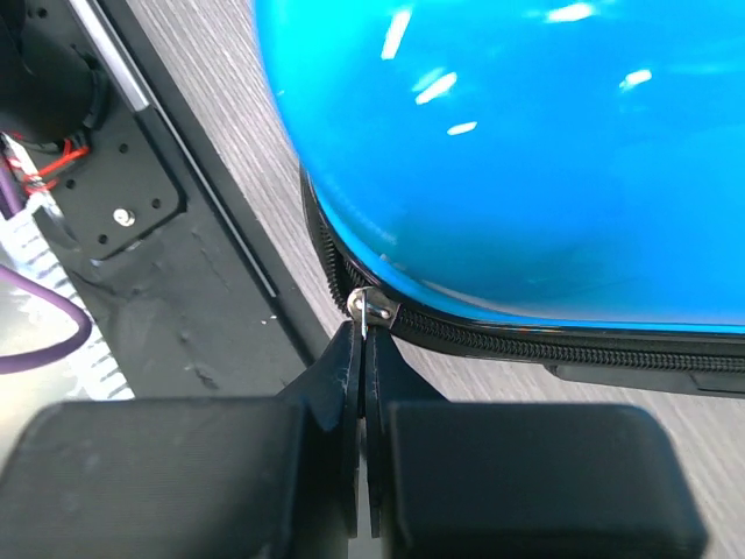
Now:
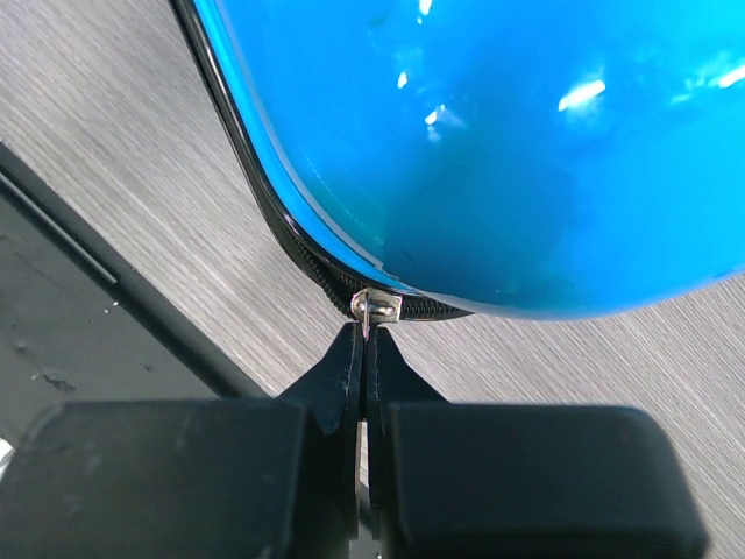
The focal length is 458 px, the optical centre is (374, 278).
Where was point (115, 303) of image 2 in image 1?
[274, 316]
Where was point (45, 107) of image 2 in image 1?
[258, 131]
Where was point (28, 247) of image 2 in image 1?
[213, 249]
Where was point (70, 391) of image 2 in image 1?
[214, 389]
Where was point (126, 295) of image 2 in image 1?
[281, 310]
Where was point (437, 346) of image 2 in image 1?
hidden
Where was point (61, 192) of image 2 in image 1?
[252, 206]
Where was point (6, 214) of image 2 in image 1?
[203, 217]
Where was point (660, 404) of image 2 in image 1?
out of view
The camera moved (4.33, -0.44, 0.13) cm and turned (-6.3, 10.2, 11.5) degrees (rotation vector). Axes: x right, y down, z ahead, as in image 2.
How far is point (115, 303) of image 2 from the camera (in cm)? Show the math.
Same point in image 1: (274, 316)
Lens distortion: small
Without the rotation = (274, 316) rotated by (6.3, -10.2, -11.5) degrees = (191, 295)
Shift in x = 191 − 115 = 76 px
Pixels from centre = 191 − 374 = -183 px
Depth = (focal length × move right − pixels from centre × move ahead) / shift = (458 × 4.33 − (-183) × 0.13) / 76 = (1983.14 − (-23.79)) / 76 = 2006.93 / 76 = 26.4 cm
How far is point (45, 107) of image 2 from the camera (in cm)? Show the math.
Same point in image 1: (258, 131)
Lens distortion: small
Without the rotation = (258, 131) rotated by (6.3, -10.2, -11.5) degrees = (123, 99)
Shift in x = 123 − 45 = 78 px
Pixels from centre = 123 − 374 = -251 px
Depth = (focal length × move right − pixels from centre × move ahead) / shift = (458 × 4.33 − (-251) × 0.13) / 78 = (1983.14 − (-32.63)) / 78 = 2015.77 / 78 = 25.8 cm
